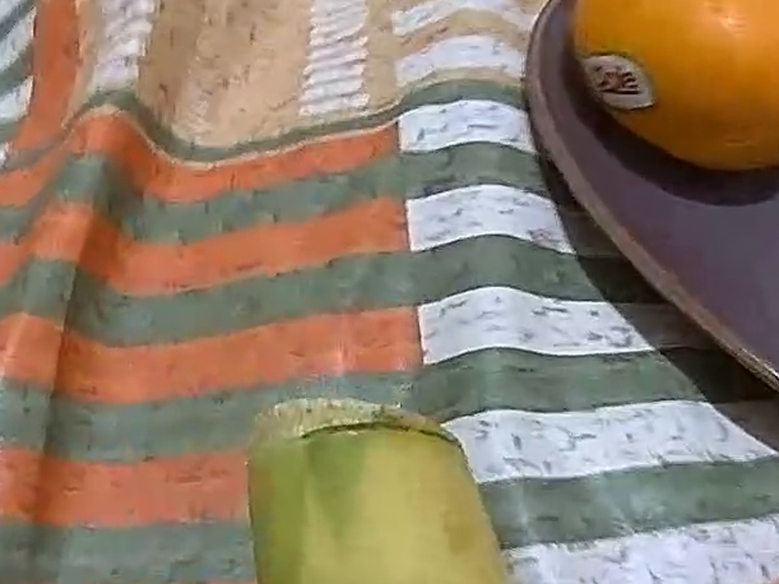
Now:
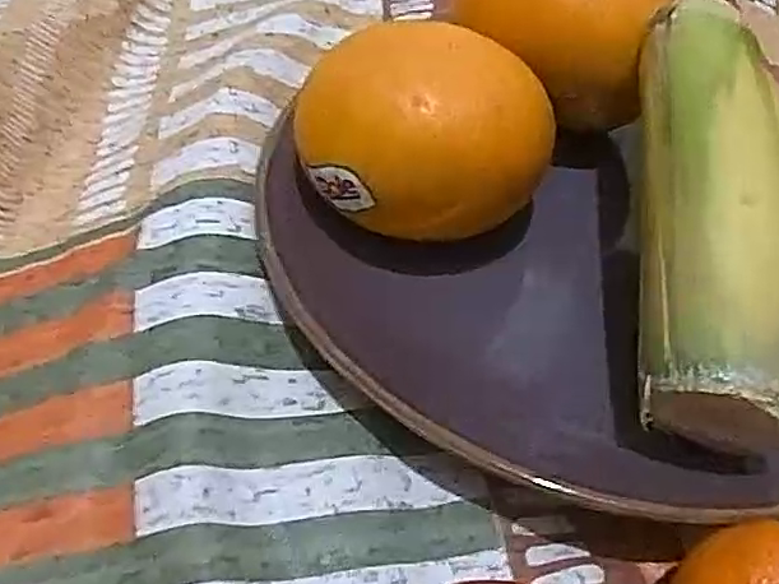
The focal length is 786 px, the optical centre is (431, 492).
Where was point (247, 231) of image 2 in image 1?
[525, 143]
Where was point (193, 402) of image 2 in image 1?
[494, 336]
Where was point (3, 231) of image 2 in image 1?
[208, 116]
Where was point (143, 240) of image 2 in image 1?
[406, 141]
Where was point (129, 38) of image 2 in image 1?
out of view
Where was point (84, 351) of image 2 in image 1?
[346, 265]
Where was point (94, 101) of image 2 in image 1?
out of view
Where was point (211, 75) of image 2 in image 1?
out of view
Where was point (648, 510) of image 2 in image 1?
out of view
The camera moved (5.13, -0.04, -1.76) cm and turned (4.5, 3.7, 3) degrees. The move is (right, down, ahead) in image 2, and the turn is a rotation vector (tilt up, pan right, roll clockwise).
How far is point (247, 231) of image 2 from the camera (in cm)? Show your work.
Same point in image 1: (525, 143)
Lens distortion: too large to triangulate
Depth by eye: about 18.1 cm
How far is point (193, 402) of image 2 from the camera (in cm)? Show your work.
Same point in image 1: (494, 336)
Lens distortion: too large to triangulate
Depth by eye: about 16.0 cm
